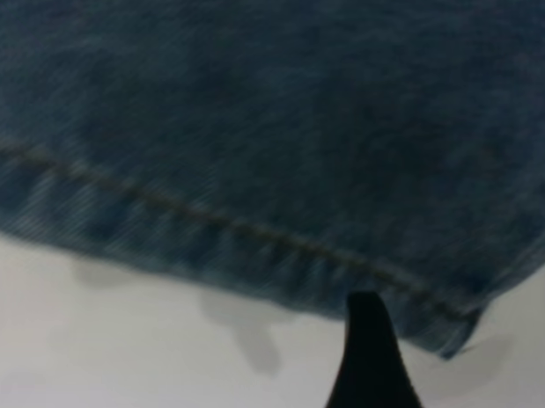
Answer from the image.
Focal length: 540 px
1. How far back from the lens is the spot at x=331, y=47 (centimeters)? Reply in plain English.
Seen from the camera, the spot at x=331, y=47 lies at a depth of 10.2 cm.
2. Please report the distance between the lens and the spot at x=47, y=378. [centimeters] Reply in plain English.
The camera is separated from the spot at x=47, y=378 by 14.6 cm.
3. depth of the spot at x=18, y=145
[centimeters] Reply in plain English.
The distance from the camera to the spot at x=18, y=145 is 10.6 cm.
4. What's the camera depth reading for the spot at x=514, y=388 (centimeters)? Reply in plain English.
Measured from the camera, the spot at x=514, y=388 is 15.1 cm away.
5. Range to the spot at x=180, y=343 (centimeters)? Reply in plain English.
The depth of the spot at x=180, y=343 is 14.0 cm.
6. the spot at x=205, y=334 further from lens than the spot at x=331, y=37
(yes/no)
Yes.
